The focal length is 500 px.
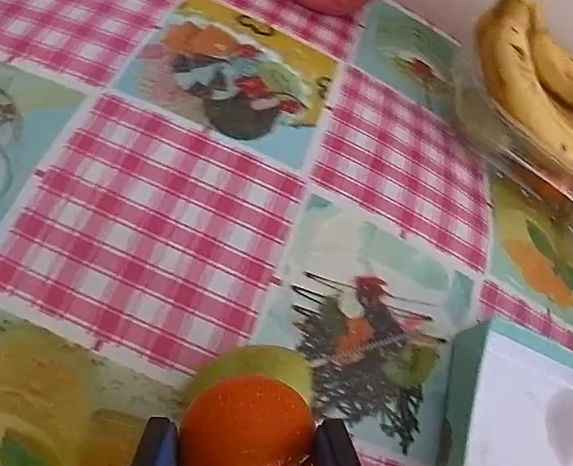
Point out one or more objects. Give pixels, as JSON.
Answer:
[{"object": "green fruit", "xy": [260, 362]}]

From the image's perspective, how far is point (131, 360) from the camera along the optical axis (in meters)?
0.199

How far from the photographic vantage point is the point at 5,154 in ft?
0.717

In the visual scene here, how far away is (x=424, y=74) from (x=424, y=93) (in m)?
0.024

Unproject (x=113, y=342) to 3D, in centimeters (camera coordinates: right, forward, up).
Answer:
(-7.3, 20.0, -4.6)

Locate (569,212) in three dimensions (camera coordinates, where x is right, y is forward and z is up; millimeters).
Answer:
(225, 354, 23)

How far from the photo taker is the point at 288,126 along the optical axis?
289mm

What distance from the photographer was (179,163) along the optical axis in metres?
0.252

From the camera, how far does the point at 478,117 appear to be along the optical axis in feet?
1.034

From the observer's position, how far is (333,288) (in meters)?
0.253

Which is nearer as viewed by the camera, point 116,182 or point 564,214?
point 116,182

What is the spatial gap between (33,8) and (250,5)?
0.153 metres

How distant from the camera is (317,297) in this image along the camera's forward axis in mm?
248

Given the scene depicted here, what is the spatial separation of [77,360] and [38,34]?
7.72 inches

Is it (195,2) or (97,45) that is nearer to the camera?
(97,45)

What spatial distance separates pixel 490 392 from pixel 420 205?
11.7cm

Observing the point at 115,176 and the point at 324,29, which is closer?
the point at 115,176

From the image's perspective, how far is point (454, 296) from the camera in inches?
11.01
